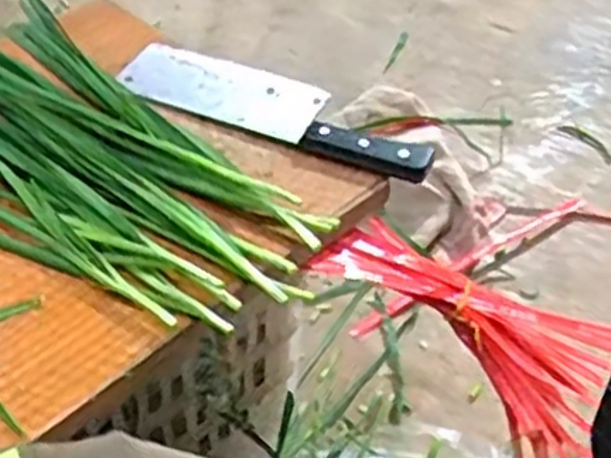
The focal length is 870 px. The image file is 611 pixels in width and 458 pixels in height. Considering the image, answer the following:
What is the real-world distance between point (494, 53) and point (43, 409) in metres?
0.989

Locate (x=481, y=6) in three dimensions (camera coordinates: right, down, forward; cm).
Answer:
(28.1, -35.6, 139.7)

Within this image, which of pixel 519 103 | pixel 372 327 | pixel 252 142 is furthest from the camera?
pixel 519 103

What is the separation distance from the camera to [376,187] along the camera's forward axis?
2.075 feet

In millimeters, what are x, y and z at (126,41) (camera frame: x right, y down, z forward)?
(-157, -164, 756)

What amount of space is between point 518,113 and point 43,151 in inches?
29.72

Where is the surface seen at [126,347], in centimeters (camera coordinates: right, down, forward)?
(-11.0, 7.3, 53.4)

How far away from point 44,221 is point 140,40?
0.764ft

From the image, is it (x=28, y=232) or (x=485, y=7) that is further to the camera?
(x=485, y=7)

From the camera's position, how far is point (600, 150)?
3.763 ft

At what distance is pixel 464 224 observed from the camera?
1.016 metres

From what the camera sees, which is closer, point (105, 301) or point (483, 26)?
point (105, 301)

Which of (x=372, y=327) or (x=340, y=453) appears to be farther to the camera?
(x=372, y=327)

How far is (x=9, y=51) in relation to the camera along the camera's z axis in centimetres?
74.7

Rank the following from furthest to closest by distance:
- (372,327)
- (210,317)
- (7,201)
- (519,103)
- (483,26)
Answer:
(483,26)
(519,103)
(372,327)
(7,201)
(210,317)

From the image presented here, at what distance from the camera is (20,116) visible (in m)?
0.666

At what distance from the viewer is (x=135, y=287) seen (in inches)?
21.74

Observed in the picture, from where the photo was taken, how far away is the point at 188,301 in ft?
1.814

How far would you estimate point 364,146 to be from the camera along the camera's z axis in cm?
64.9

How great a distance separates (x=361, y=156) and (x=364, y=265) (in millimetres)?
83

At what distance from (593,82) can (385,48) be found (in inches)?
11.74

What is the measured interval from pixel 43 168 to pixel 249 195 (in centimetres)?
15.5

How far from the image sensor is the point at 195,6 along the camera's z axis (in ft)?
4.797
